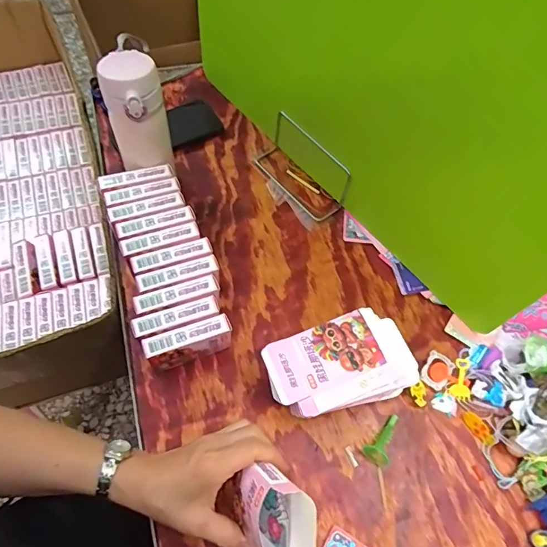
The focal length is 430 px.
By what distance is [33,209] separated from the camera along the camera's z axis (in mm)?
757

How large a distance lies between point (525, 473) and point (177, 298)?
1.405ft

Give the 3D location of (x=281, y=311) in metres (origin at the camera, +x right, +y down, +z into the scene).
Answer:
(0.011, 0.048, 0.553)

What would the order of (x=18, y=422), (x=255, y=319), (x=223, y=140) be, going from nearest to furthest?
(x=18, y=422) → (x=255, y=319) → (x=223, y=140)

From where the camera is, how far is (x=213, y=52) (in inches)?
25.44

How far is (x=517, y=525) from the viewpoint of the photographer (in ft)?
1.495

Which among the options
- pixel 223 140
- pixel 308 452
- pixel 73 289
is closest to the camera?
pixel 308 452

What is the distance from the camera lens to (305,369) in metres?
0.458

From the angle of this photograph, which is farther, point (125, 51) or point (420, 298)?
point (420, 298)

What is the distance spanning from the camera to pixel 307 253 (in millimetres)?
595

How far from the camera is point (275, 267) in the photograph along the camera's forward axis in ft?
1.922

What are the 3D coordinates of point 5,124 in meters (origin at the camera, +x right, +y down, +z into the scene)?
(-0.527, -0.293, 0.843)

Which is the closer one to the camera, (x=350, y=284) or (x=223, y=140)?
(x=350, y=284)

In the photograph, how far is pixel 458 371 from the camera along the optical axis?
1.683 ft

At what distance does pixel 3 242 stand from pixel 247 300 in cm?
47.7

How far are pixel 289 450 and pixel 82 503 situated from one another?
9.00 inches

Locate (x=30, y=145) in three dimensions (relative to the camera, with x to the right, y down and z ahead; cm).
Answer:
(-46.9, -24.8, 82.9)

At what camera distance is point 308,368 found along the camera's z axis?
458mm

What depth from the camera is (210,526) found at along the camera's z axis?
367 millimetres

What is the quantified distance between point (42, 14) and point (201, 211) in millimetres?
532

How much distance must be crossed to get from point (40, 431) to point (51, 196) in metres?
0.515

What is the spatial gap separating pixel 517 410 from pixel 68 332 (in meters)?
0.523

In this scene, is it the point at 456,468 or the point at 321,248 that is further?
the point at 321,248
